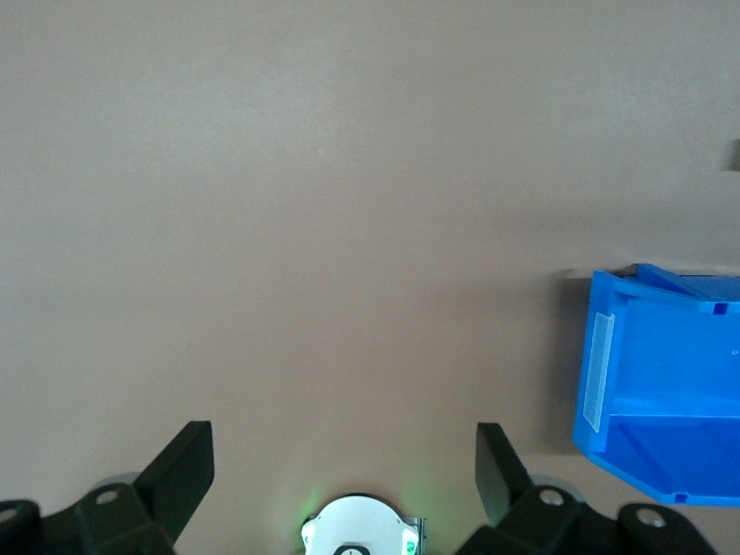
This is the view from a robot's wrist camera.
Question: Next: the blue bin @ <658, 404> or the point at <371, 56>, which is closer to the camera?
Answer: That's the point at <371, 56>.

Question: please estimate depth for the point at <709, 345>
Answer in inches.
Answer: Maybe 23.4 inches.

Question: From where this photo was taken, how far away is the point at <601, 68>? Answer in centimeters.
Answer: Its depth is about 51.5 centimeters.

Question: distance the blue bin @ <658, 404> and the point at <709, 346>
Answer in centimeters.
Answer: Just about 10.3 centimeters.

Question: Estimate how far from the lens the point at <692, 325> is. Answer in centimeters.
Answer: Around 58.9 centimeters.

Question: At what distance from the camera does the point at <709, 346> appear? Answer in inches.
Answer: Depth: 23.4 inches.

